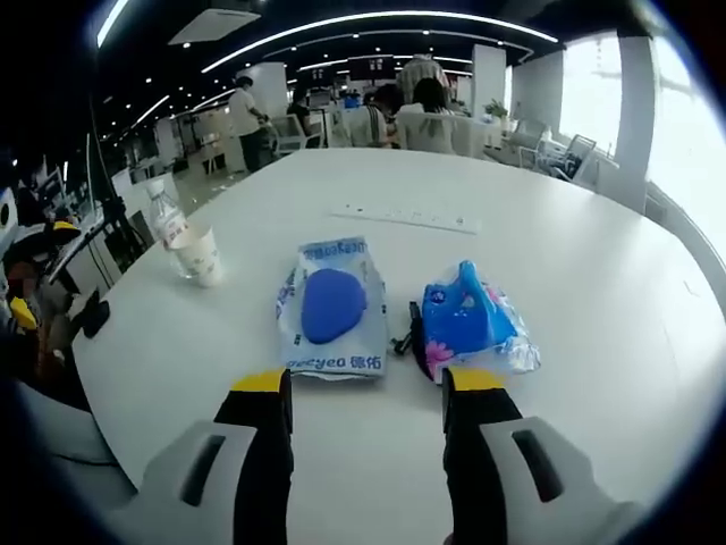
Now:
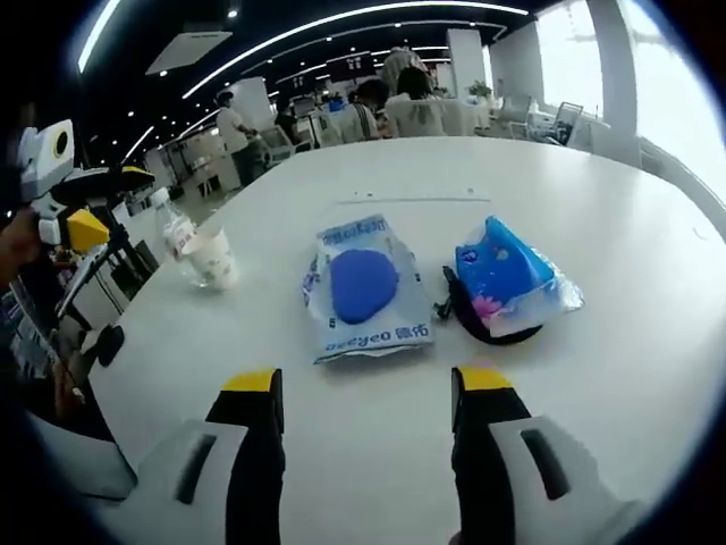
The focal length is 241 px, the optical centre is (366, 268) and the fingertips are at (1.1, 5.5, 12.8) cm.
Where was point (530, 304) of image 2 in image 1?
[479, 361]
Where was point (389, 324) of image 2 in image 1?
[348, 350]
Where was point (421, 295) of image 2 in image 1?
[383, 327]
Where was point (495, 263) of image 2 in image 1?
[459, 309]
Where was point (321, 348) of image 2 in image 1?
[283, 362]
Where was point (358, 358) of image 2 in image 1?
[312, 379]
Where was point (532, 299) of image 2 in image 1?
[482, 357]
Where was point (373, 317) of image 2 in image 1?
[336, 340]
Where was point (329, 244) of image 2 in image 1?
[310, 259]
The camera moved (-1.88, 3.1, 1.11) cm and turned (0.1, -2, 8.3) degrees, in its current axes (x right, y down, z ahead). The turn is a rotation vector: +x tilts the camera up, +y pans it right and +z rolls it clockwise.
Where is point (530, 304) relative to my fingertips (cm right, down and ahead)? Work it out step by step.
Same point in image 1: (479, 361)
Lens distortion: too large to triangulate
Depth: about 13.9 cm
Right of the camera: about 11.5 cm
Down from the camera: about 2.6 cm
From the fingertips = (right, down, depth) - fingertips = (11.5, 2.6, 13.9) - (1.1, 5.5, 12.8) = (10.4, -2.9, 1.1) cm
If I closed now, would that point be between the fingertips? no
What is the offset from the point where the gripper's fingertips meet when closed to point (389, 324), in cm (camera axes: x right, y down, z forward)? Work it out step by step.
Same point in image 1: (348, 350)
Lens distortion: too large to triangulate
Depth: about 20.7 cm
Right of the camera = (x - centre x) * depth / focal length = (389 - 366) * 20.7 / 241 = 2.0 cm
Down from the camera = (y - centre y) * depth / focal length = (324 - 268) * 20.7 / 241 = 4.8 cm
From the fingertips = (right, down, depth) - fingertips = (2.0, 4.8, 20.7) - (1.1, 5.5, 12.8) = (0.9, -0.7, 7.9) cm
If I closed now, would that point be between the fingertips? no
